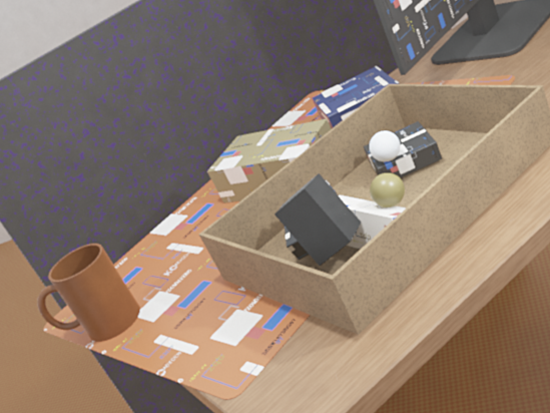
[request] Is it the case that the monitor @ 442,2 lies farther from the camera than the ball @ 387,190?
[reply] Yes.
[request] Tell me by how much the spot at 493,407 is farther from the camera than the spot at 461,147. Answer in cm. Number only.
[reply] 78
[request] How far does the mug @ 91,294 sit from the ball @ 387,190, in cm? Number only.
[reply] 39
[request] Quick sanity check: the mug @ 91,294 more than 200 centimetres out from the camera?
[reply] No.
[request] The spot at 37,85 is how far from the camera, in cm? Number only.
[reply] 132
